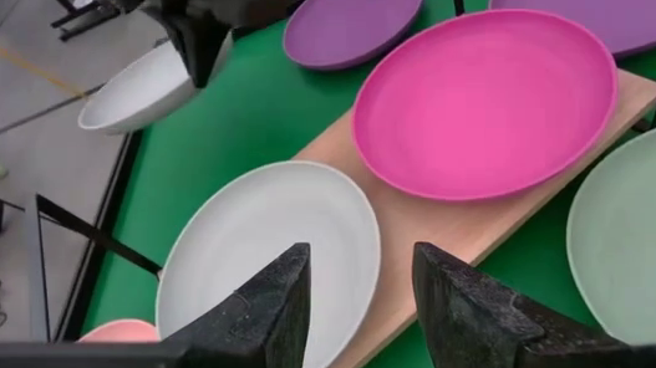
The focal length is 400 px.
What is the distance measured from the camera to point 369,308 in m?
0.283

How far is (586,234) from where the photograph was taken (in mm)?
271

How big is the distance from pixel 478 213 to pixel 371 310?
104 millimetres

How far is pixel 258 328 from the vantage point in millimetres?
61

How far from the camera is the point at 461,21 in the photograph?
358mm

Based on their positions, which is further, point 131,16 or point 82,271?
point 131,16

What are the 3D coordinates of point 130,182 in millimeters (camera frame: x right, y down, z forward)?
(-283, -2, 576)

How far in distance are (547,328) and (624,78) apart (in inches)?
12.48

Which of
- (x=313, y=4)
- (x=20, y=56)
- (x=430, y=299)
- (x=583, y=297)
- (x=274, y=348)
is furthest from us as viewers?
(x=20, y=56)

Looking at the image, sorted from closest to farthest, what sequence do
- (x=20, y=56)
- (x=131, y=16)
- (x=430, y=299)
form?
1. (x=430, y=299)
2. (x=131, y=16)
3. (x=20, y=56)

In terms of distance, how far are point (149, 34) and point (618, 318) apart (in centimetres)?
341.8

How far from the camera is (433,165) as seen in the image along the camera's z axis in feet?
1.046

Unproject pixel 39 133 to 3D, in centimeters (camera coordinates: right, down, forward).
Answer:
(-209.5, -36.5, 291.8)

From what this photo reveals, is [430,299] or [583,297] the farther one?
[583,297]

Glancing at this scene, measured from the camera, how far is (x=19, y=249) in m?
2.259

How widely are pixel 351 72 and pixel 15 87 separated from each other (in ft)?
14.123

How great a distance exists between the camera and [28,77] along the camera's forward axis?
3648 millimetres

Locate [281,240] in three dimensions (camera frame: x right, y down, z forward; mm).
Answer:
(-40, 49, 347)

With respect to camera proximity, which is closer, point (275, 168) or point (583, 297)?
point (583, 297)

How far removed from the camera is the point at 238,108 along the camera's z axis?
22.00 inches

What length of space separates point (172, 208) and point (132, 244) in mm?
66

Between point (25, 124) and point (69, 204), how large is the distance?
4.513ft

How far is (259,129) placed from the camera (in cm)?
51.6
